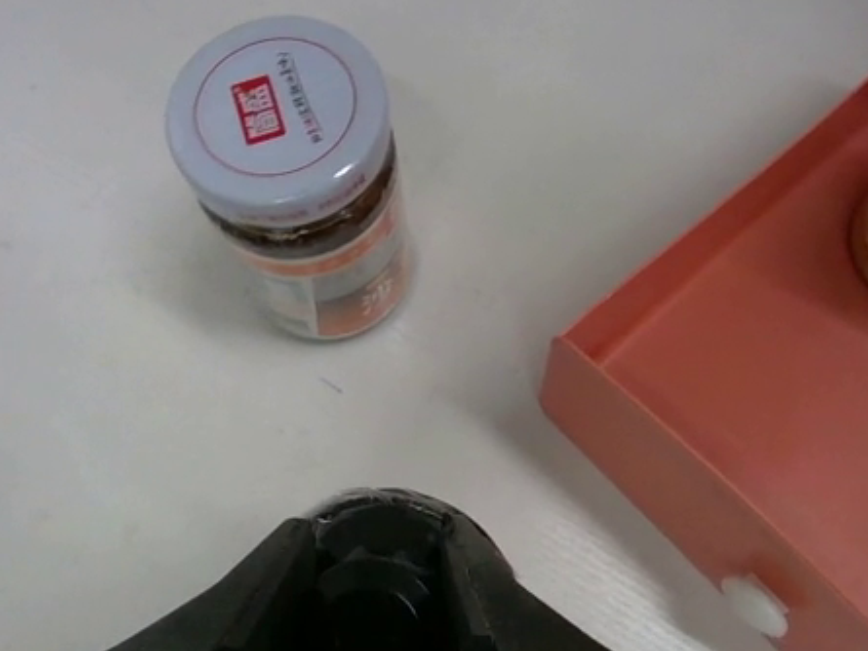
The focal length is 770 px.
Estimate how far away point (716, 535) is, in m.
0.221
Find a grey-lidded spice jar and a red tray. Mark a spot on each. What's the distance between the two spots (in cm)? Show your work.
Grey-lidded spice jar: at (277, 108), depth ≈ 20.5 cm
Red tray: at (820, 443), depth ≈ 26.4 cm
Difference across the image ≈ 19.8 cm
Depth difference = 26.4 − 20.5 = 5.9 cm
Total distance = √(difference across the image² + depth difference²) = √(19.8² + 5.9²) = 20.7 cm
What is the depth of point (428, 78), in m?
0.316
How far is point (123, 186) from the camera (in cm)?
31.3
